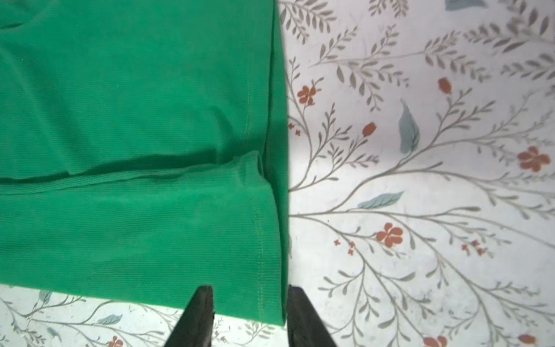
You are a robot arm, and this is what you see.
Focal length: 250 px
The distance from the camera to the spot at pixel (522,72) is 16.1 cm.
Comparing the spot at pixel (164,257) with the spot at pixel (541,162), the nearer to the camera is the spot at pixel (541,162).
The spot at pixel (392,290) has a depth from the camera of 18.2 cm.
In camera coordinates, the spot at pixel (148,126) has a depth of 19.1 cm.
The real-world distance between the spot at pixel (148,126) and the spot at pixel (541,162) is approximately 26.5 cm.
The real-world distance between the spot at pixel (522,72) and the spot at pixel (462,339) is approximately 16.0 cm.
